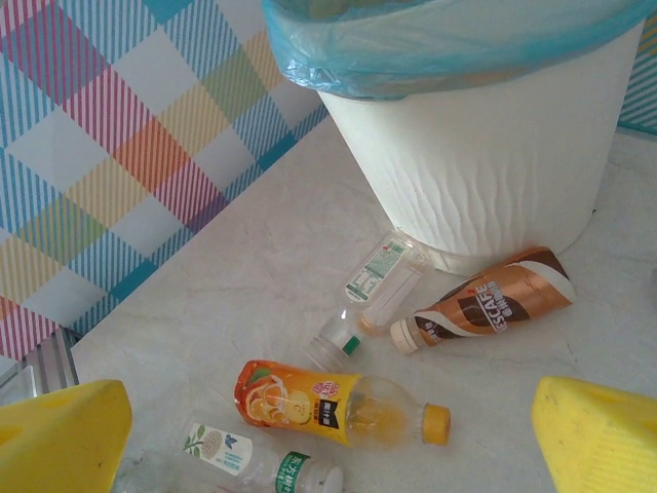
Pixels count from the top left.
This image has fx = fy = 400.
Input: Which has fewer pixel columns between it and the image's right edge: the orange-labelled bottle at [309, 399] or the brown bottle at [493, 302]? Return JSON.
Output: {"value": "the brown bottle"}
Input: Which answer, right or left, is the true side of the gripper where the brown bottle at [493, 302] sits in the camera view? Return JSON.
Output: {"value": "right"}
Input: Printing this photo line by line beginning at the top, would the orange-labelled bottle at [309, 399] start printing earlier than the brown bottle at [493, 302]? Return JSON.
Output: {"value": "no"}
